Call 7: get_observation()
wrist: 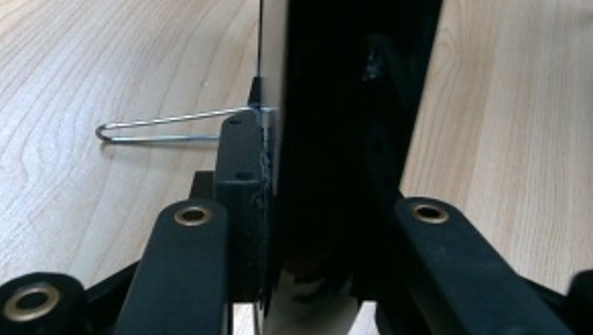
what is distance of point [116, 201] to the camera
roughly 18.6 cm
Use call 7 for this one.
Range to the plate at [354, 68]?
roughly 6.2 cm
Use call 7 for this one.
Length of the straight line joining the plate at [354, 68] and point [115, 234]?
roughly 15.1 cm
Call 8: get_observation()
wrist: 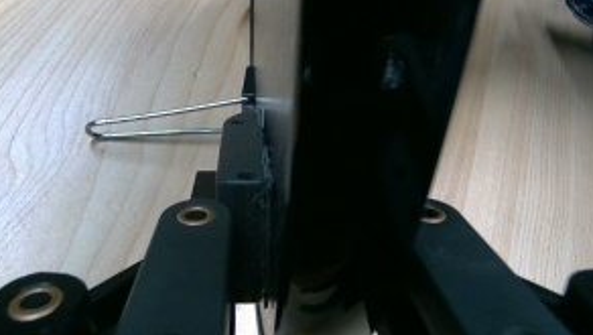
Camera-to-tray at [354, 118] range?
roughly 5.3 cm
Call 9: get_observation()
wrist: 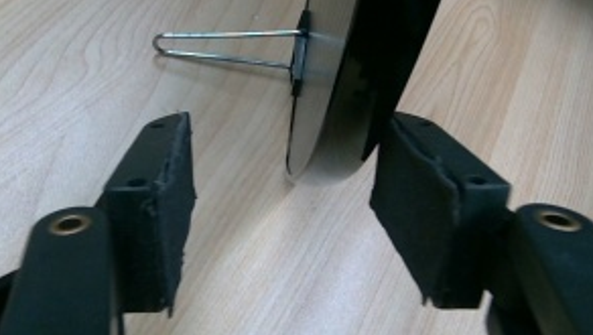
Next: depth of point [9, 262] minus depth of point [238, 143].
roughly -5.4 cm
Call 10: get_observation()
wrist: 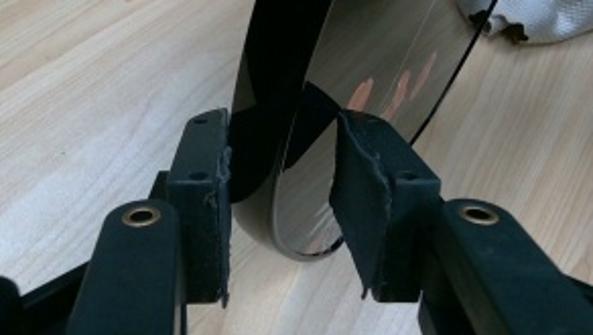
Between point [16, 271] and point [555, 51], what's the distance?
roughly 36.6 cm
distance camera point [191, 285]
roughly 8.3 cm
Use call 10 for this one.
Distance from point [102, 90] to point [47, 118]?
roughly 3.1 cm
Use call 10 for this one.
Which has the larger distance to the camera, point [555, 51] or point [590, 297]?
point [555, 51]
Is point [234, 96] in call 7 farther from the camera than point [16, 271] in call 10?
yes
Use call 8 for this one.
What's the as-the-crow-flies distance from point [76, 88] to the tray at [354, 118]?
roughly 18.4 cm
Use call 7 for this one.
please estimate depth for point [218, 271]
roughly 6.4 cm
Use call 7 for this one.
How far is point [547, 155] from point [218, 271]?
roughly 26.6 cm
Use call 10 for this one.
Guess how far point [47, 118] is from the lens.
roughly 20.5 cm
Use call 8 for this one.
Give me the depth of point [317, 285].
roughly 6.8 cm
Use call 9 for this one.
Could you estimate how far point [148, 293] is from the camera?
roughly 7.9 cm
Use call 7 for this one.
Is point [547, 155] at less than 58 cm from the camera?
yes
